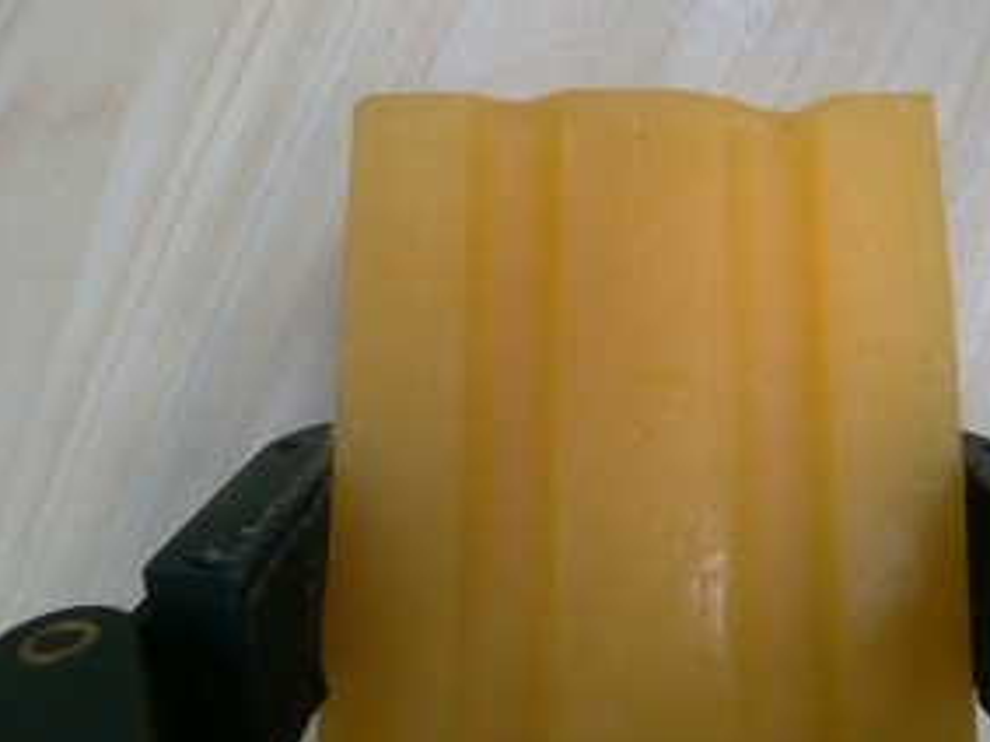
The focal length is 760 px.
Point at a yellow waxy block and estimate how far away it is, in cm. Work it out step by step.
Pixel: (648, 638)
Endpoints: (337, 467), (960, 467)
Apparent span = 960 - 337 = 623 px
Actual span ≈ 6.3 cm
Distance = focal length · actual span / apparent span = 760 · 6.3 / 623 = 7.7 cm
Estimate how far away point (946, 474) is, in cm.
7.5
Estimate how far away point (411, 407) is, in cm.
7.7
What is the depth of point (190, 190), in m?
0.128
